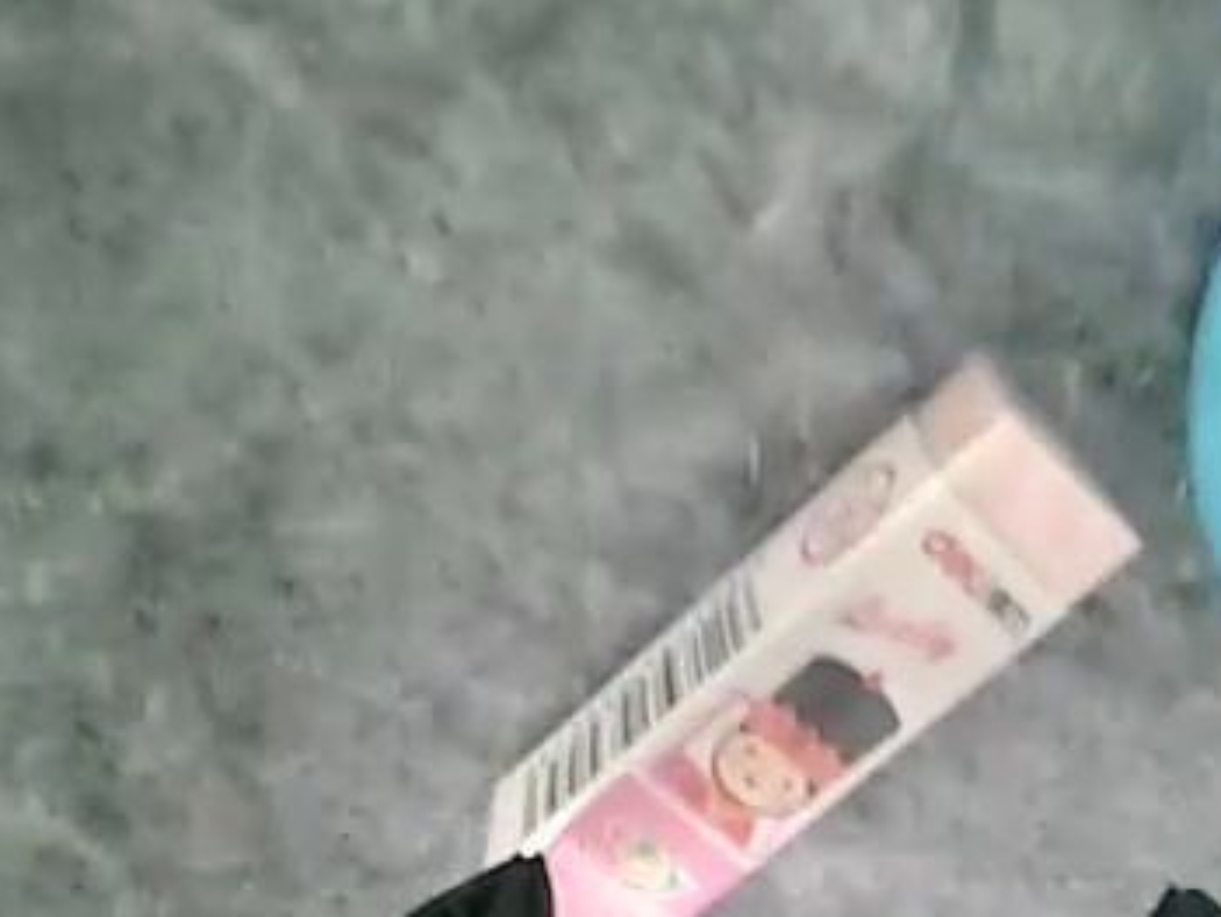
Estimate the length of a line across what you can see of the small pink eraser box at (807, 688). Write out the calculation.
True size ≈ 2.1 cm
Edge pixels: (720, 587), (875, 767)
Apparent size = √((875 − 720)² + (767 − 587)²) = 238 px
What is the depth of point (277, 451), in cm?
13.4
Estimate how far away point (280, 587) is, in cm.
13.9
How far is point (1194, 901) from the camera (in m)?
0.125
